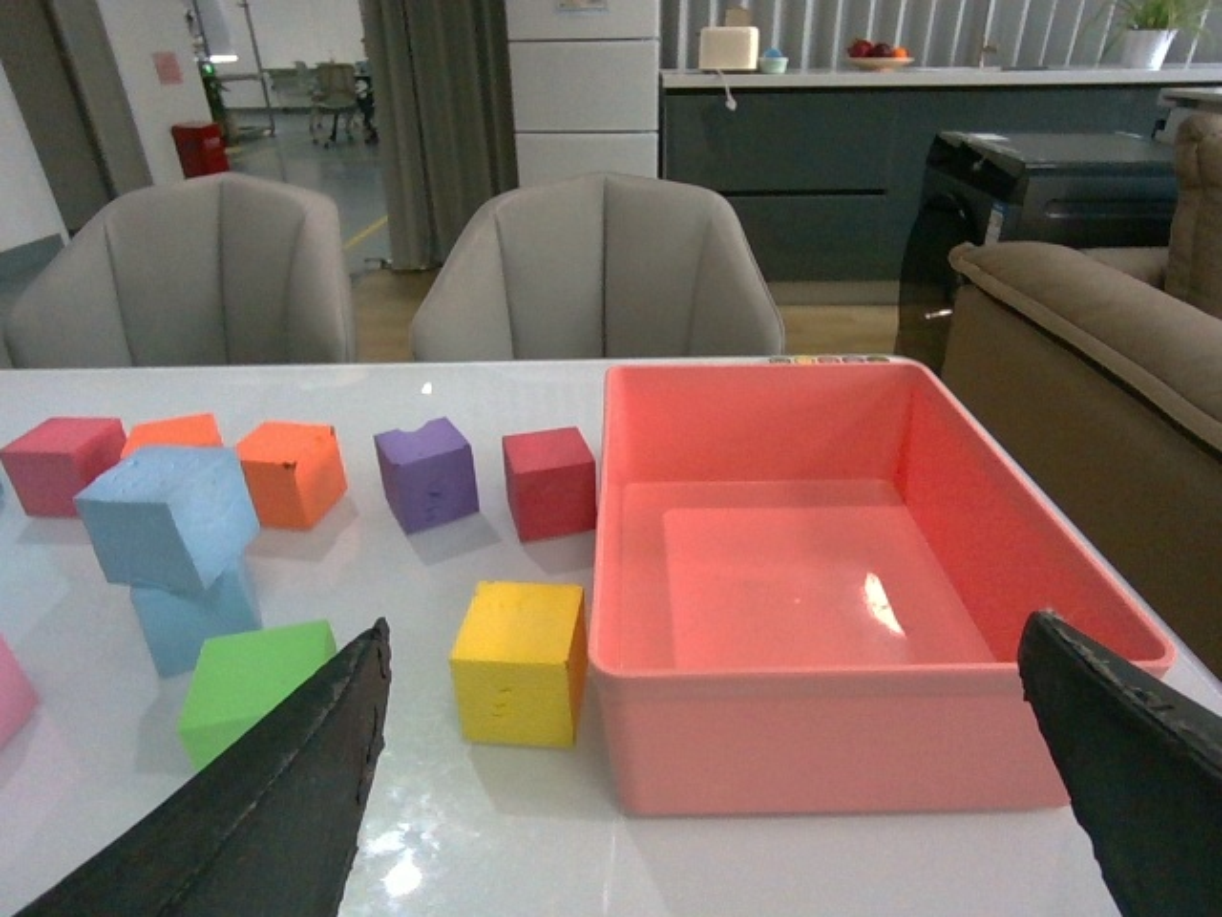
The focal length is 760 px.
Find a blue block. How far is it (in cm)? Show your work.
Pixel: (172, 520)
Endpoints: (143, 450), (202, 591)
Apparent size = √((202 - 143)² + (591 - 450)²) = 153 px
Real size ≈ 8.6 cm
Depth = focal length × real size / apparent size = 760 × 8.6 / 153 = 42.7 cm
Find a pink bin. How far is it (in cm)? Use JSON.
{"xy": [825, 564], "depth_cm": 53.1}
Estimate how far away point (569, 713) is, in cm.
38.4
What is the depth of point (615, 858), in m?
0.351
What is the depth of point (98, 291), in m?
1.014
